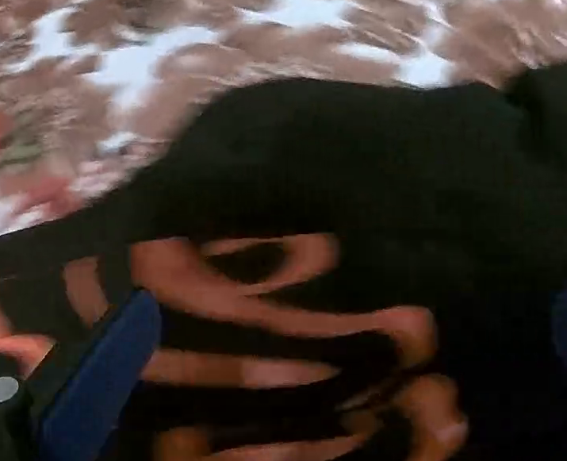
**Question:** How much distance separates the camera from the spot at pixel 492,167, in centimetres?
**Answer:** It's 24.6 centimetres away.

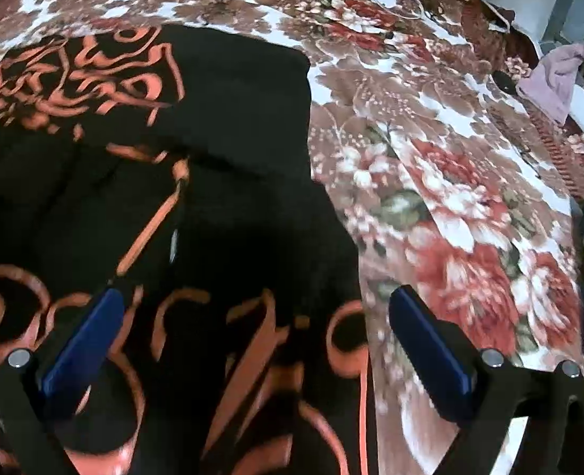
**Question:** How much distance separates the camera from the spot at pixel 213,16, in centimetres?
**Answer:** It's 56.0 centimetres away.

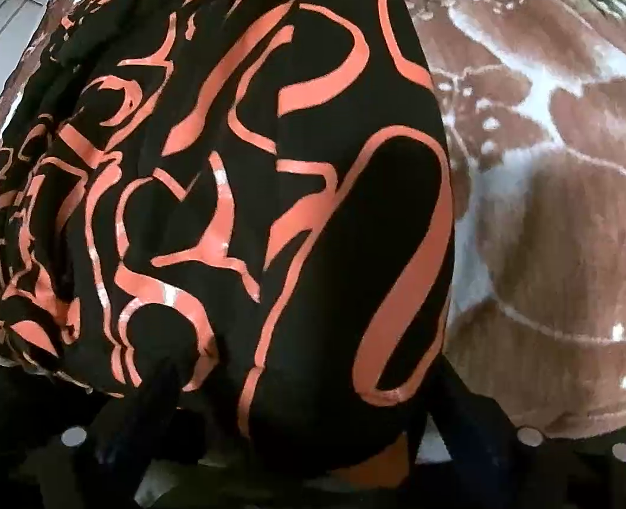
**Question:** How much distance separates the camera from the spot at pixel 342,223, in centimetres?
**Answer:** It's 10.1 centimetres away.

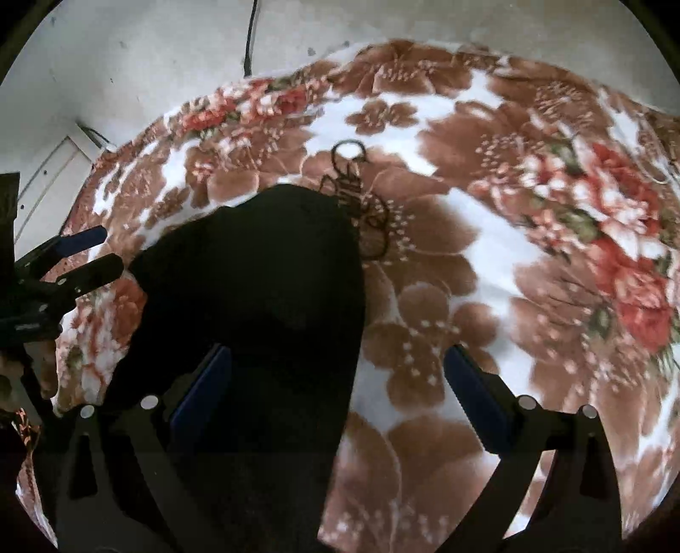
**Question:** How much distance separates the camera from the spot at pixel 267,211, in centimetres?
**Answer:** It's 18.1 centimetres away.

